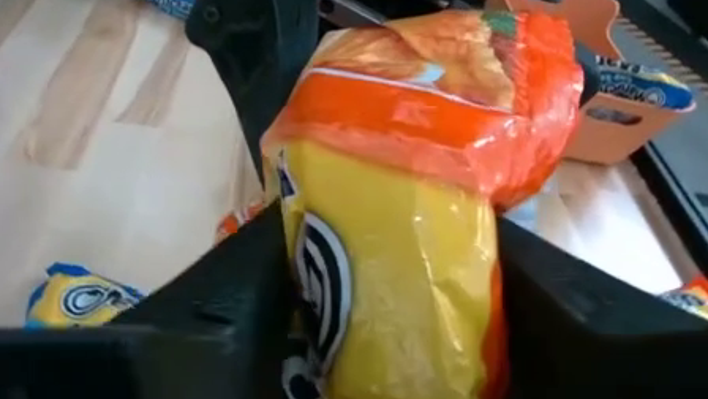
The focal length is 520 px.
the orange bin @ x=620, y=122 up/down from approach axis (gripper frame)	down by 0.07 m
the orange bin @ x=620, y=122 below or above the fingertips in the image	above
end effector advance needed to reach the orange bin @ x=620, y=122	0.28 m
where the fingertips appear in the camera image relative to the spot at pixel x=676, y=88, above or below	below
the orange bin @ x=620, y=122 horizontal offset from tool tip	right by 0.21 m
